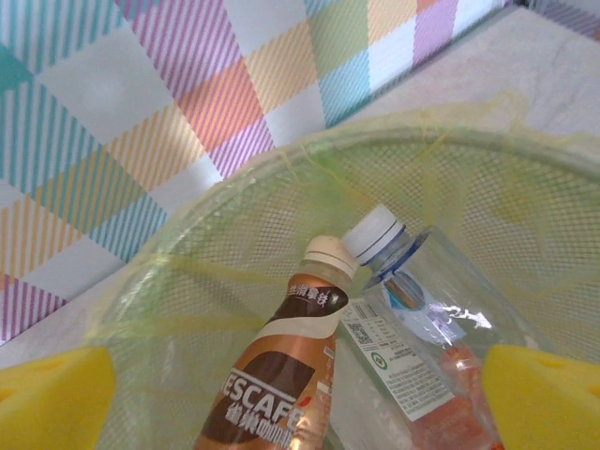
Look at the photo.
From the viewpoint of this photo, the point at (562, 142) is 0.149 m away.
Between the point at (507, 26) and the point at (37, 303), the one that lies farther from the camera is the point at (507, 26).
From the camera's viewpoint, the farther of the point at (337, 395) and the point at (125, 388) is the point at (337, 395).
